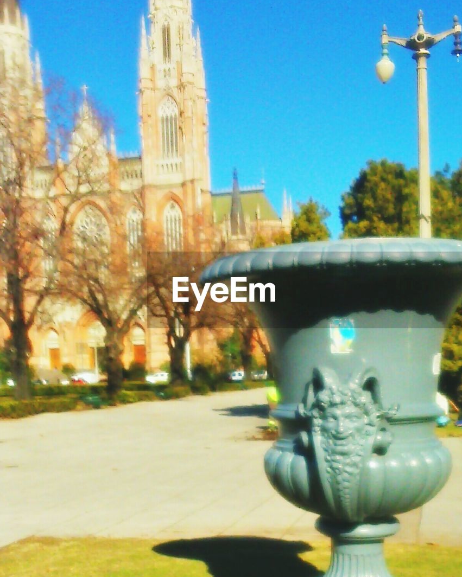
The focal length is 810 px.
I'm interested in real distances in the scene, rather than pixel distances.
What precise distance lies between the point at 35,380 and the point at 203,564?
54326mm

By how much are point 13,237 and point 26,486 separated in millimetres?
17862

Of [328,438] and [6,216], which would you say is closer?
[328,438]

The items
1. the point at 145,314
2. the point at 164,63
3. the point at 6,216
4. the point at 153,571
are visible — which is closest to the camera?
the point at 153,571

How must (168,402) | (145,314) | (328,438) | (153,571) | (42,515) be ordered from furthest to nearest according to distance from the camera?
(145,314) → (168,402) → (42,515) → (153,571) → (328,438)

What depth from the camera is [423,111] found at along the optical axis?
37.4 ft

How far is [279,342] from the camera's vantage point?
15.6 feet

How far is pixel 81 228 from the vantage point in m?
34.2

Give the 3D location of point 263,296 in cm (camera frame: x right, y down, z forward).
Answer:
(19, 5, 471)

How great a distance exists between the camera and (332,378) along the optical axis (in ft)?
14.0

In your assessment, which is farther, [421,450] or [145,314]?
[145,314]

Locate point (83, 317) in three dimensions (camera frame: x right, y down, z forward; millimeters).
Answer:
(-12793, 2516, 70238)

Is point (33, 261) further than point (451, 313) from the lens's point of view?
Yes

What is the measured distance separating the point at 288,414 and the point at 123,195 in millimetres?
35424

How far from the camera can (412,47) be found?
1212 centimetres

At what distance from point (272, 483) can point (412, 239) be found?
157cm

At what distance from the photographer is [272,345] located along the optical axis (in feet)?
16.2

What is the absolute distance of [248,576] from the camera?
19.5 feet

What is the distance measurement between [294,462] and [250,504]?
16.8 feet

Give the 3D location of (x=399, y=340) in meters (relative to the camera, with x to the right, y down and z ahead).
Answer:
(0.93, 0.29, 4.48)

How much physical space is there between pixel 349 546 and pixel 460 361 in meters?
14.1

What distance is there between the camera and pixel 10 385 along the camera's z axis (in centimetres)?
4648

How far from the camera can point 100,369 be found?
69.0 m
